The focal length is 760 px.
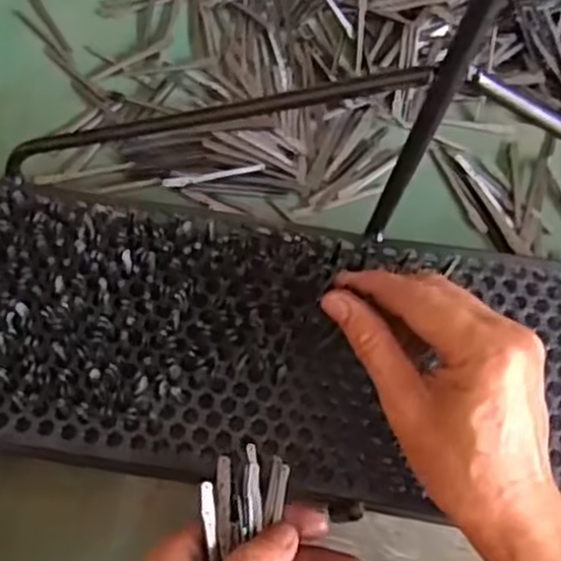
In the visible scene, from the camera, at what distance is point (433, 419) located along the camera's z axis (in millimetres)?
323

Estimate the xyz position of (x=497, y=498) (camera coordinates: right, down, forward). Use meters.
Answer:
(0.085, 0.086, 0.318)

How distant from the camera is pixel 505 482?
31.9 centimetres

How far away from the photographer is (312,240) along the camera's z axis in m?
0.414

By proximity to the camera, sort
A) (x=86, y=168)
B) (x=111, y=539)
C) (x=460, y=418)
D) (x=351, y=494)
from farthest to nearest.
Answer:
(x=86, y=168) > (x=111, y=539) > (x=351, y=494) > (x=460, y=418)

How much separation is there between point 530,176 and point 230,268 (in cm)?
23.5

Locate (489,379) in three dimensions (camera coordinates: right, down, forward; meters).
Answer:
(0.081, 0.038, 0.310)

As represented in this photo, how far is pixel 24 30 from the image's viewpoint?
0.531m

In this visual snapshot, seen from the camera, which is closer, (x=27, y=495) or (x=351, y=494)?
(x=351, y=494)

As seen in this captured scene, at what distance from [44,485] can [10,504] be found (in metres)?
0.022

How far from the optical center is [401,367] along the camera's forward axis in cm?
33.6

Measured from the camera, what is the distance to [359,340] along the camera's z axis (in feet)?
1.136

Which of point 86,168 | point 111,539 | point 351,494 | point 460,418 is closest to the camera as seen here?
point 460,418

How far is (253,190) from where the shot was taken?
504mm

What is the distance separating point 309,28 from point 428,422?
33.0 centimetres

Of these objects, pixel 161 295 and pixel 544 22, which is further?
pixel 544 22

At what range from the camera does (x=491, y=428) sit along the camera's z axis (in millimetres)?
314

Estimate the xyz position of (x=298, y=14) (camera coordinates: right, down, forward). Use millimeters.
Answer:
(13, -195, 550)

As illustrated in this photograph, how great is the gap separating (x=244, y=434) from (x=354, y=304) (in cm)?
9.3

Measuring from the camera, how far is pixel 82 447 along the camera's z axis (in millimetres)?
382

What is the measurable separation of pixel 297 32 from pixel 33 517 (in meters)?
0.368

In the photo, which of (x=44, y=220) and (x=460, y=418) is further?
(x=44, y=220)

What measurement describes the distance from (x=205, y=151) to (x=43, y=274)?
6.33 inches
